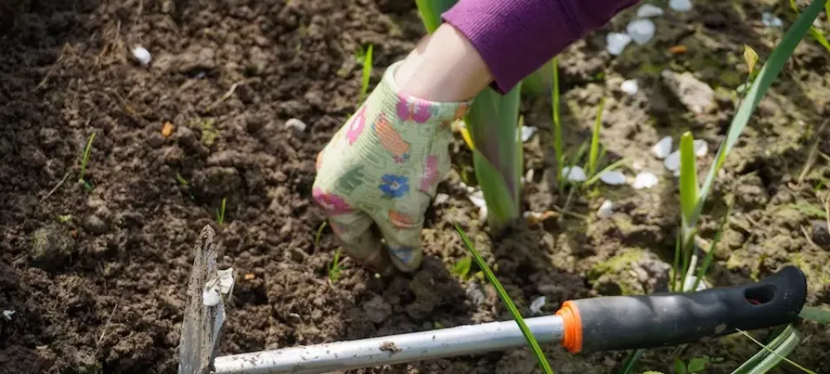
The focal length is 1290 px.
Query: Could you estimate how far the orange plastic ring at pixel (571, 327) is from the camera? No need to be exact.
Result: 79 cm
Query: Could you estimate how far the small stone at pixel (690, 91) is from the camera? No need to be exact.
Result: 99 cm
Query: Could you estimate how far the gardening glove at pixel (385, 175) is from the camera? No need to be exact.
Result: 82 cm
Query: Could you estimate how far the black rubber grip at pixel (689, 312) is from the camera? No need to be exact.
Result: 80 cm
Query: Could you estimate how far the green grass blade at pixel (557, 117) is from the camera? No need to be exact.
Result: 90 cm
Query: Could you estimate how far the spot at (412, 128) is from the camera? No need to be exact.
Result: 80 cm
